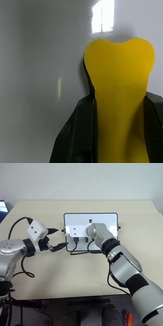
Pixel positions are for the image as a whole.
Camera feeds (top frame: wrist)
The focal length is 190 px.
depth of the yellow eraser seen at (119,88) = 3 in
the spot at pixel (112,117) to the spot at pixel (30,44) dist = 2 in
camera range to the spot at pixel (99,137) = 3 in
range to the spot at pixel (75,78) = 4 in
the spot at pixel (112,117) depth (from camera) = 3 in
